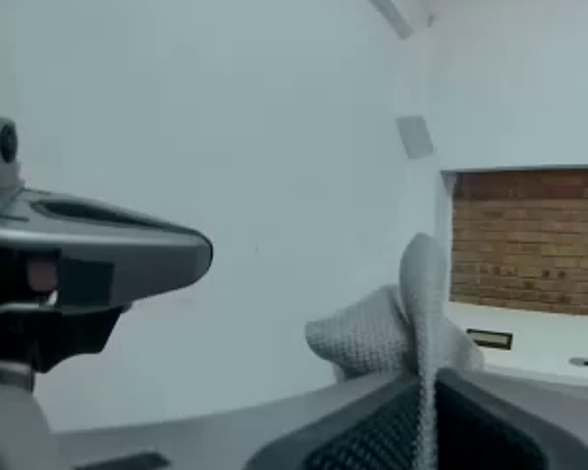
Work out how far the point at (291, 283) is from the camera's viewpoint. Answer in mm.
Approx. 890 millimeters.
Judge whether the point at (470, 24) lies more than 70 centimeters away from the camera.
Yes.
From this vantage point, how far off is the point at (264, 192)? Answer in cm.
Approx. 82.4 centimeters.
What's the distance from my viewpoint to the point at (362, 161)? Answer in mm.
Approx. 1105 millimeters.
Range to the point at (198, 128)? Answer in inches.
Approx. 27.3 inches.
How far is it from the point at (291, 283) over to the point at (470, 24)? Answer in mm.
Approx. 1600 millimeters.
